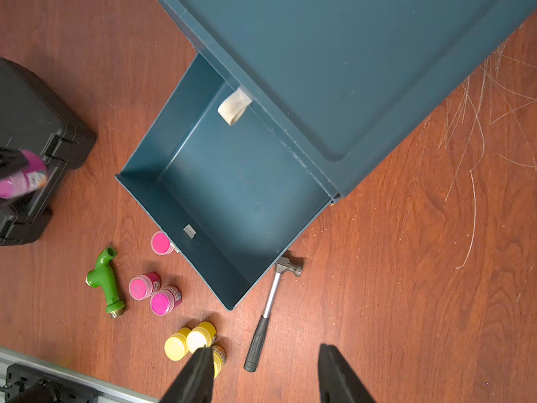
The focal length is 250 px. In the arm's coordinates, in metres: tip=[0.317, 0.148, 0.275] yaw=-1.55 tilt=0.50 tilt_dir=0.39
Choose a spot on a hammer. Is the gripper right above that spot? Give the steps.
Hammer: pixel (286, 266)
Going straight down, the gripper lands at: (305, 259)
Offset right in the image ≈ -0.024 m
Offset up in the image ≈ -0.007 m
Image right, in the arm's axes = (cos(yaw), sin(yaw)) = (cos(-1.55), sin(-1.55)) = (0.021, -1.000)
Image up, in the arm's axes = (-sin(yaw), cos(yaw)) = (1.000, 0.021)
Move = offset right × image right + offset up × image up = -0.024 × (0.021, -1.000) + (-0.007) × (1.000, 0.021) = (-0.008, 0.024) m
Goal = tip + move = (0.317, 0.148) + (-0.008, 0.024) = (0.309, 0.172) m
Distance to move = √((-0.008)² + 0.024²) = 0.025 m
Lined up (within 0.02 m)? 0.025 ≥ 0.02, so no
